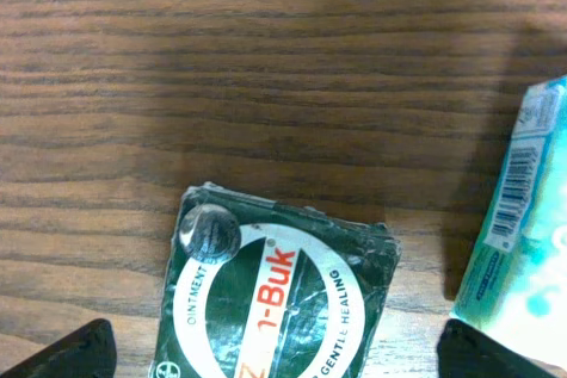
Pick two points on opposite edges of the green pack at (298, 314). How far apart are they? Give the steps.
True size: about 6.2 cm
Opposite edges: (164, 282), (373, 332)
Size in pixels = sqrt((373 - 164)^2 + (332 - 282)^2) = 215 px
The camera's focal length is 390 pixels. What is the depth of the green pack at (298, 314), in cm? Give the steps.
Distance = focal length * true size / size in pixels = 390 * 6.2 / 215 = 11.2 cm
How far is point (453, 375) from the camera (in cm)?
8.4
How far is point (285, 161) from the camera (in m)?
0.13
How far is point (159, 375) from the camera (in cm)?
11.7
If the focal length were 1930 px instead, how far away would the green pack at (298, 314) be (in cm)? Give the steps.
Distance = focal length * true size / size in pixels = 1930 * 6.2 / 215 = 55.7 cm
